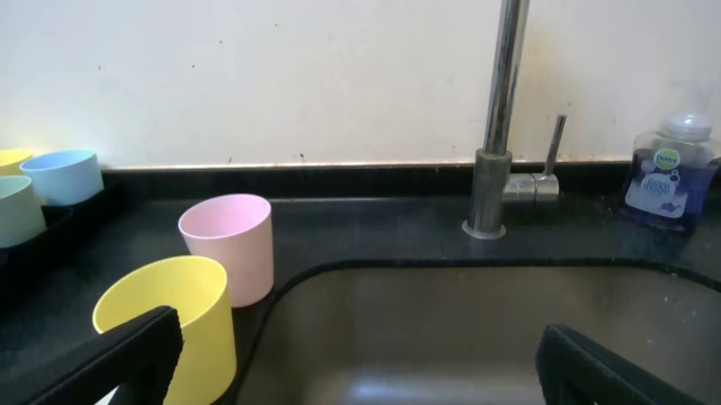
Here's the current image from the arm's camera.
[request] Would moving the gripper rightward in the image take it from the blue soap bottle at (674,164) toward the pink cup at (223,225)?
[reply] no
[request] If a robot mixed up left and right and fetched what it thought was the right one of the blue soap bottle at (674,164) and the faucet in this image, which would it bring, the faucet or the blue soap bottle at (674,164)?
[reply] the faucet
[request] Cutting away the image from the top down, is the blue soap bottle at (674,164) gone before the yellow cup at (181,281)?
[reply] yes
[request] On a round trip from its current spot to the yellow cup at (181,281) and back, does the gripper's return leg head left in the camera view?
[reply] no
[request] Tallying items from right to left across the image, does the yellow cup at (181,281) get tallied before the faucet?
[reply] no
